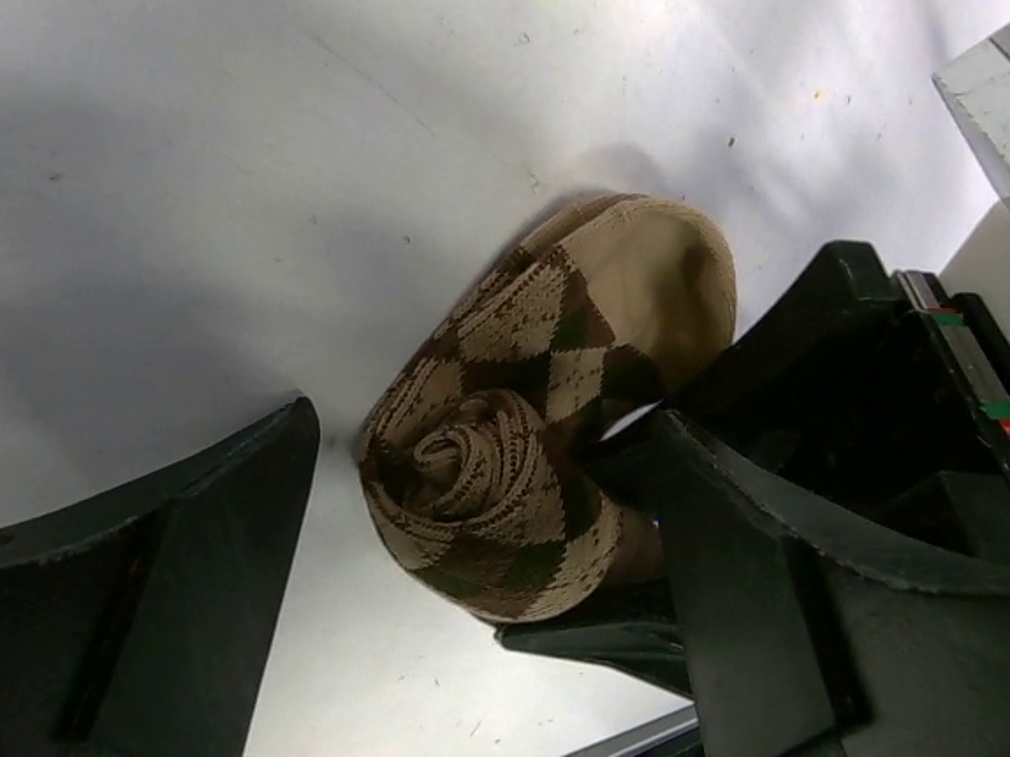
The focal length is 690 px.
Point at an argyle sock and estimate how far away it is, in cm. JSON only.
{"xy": [546, 352], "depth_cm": 17.2}
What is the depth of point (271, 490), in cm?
12.3
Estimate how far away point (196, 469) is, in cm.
10.2
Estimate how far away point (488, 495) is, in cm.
15.8
